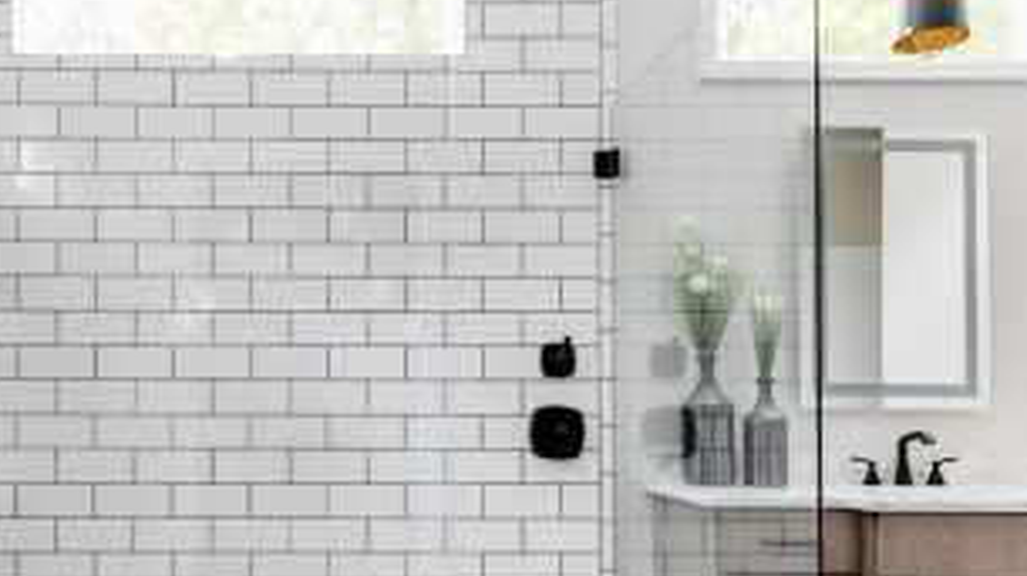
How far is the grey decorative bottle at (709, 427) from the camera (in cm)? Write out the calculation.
Endpoints: (709, 353), (709, 485)
True span ~ 30.8 cm
Apparent span = 485 - 353 = 132 px
Focal length ~ 1200 px
Depth = focal length * true span / apparent span = 1200 * 30.8 / 132 = 280.0 cm
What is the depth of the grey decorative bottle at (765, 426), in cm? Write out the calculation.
Endpoints: (766, 378), (765, 487)
True span ~ 23.0 cm
Apparent span = sqrt((766 - 765)**2 + (487 - 378)**2) = 109 px
Depth = focal length * true span / apparent span = 1200 * 23.0 / 109 = 253.2 cm
